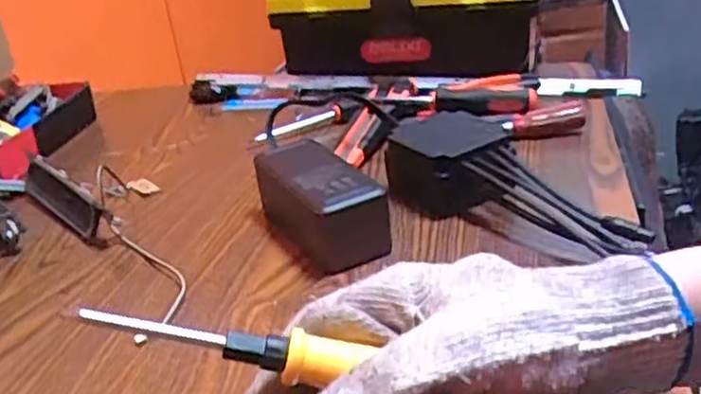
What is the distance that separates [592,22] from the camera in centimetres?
130.1

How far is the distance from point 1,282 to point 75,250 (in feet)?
0.192

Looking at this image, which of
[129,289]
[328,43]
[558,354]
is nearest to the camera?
[558,354]

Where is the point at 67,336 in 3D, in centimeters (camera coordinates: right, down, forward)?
(-17.8, 8.8, 46.1)

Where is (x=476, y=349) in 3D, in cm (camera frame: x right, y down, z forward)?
(4.2, 5.0, 24.1)

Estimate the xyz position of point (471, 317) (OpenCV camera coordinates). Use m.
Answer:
(0.041, 0.041, 0.250)

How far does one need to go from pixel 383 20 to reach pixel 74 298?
45.8 centimetres

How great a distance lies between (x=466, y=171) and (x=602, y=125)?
0.209 meters

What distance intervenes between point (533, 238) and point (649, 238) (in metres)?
0.072

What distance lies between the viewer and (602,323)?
0.257 meters

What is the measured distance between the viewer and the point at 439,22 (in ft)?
2.596

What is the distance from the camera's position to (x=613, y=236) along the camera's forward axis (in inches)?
18.17

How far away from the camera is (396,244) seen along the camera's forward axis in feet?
1.753

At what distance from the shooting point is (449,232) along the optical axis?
532 millimetres

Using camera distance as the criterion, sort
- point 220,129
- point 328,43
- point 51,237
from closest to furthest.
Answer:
point 51,237
point 220,129
point 328,43

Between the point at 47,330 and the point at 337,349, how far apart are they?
0.277 m

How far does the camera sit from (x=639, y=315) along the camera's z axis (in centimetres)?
26.0

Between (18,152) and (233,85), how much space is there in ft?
0.840

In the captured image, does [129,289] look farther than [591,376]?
Yes

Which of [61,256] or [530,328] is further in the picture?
[61,256]

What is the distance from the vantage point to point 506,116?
2.169ft

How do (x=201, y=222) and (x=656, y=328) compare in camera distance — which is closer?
(x=656, y=328)

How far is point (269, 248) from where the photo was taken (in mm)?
544
